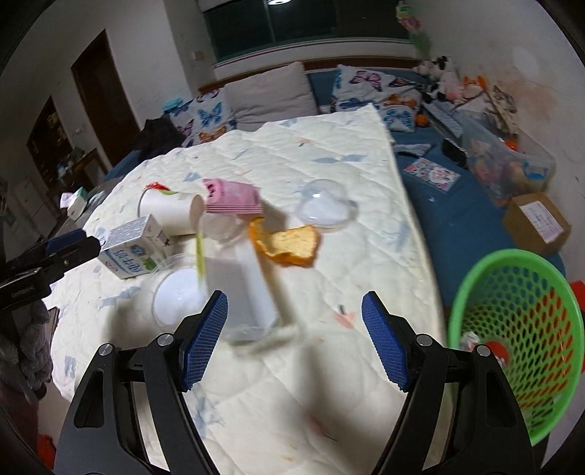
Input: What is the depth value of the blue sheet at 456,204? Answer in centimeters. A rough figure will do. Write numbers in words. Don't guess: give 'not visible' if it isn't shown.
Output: sixty-three centimetres
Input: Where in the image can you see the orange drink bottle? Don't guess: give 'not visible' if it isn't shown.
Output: not visible
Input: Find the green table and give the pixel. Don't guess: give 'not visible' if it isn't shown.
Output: not visible
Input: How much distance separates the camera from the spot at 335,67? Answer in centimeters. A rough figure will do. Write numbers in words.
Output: one hundred thirty-eight centimetres
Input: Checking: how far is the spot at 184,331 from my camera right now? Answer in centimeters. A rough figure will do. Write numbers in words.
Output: eight centimetres
